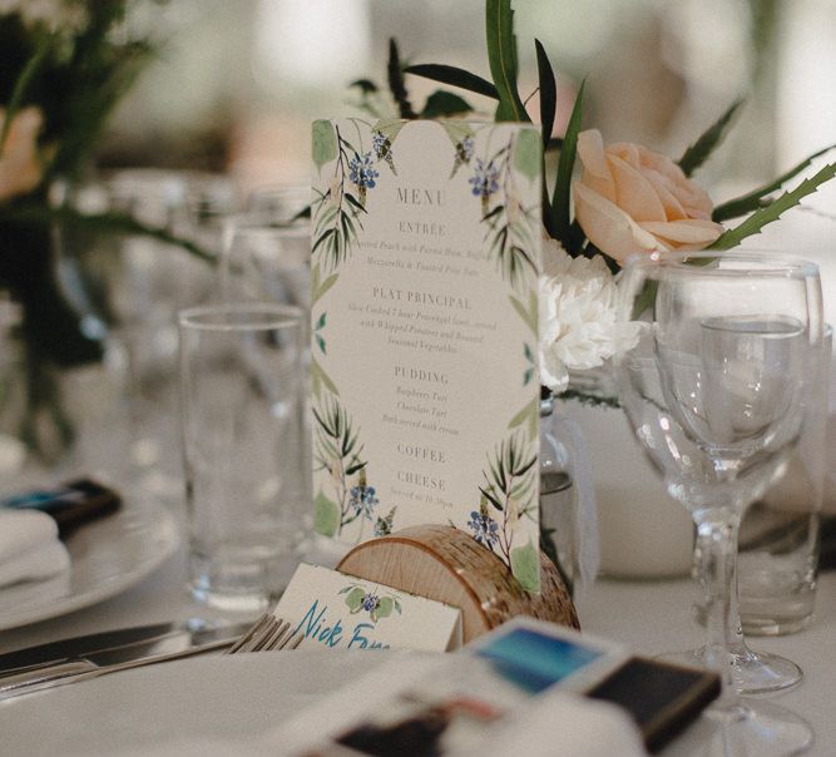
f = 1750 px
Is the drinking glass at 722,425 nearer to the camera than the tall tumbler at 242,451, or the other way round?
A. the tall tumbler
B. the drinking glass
B
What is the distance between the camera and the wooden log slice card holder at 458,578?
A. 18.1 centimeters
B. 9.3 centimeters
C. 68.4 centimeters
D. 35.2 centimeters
C
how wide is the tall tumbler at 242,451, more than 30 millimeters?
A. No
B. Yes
B
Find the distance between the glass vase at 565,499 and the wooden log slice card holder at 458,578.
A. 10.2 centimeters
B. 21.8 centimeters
A
